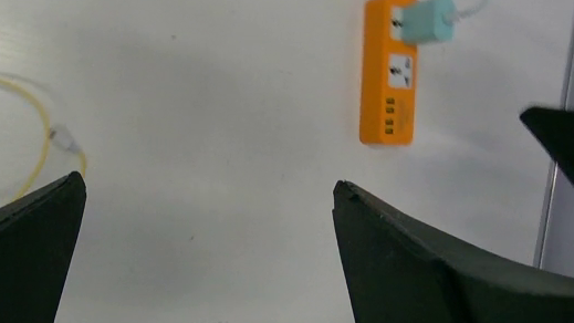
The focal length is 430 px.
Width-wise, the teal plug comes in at 2.0 inches.
